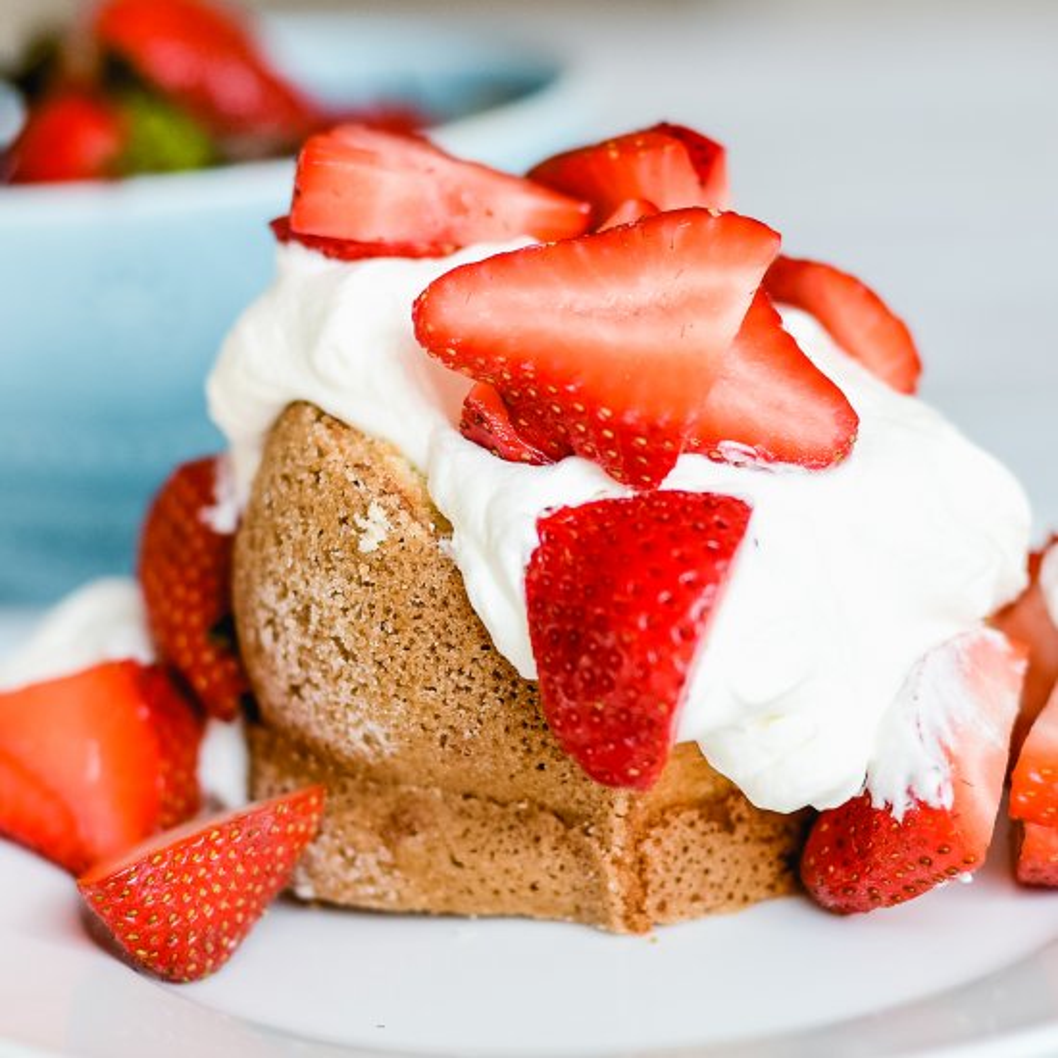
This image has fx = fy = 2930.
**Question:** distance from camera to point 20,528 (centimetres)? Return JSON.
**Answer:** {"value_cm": 48.0}

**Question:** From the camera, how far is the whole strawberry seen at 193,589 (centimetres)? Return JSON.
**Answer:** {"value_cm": 36.2}

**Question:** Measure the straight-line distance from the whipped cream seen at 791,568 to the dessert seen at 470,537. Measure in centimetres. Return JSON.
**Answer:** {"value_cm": 3.5}

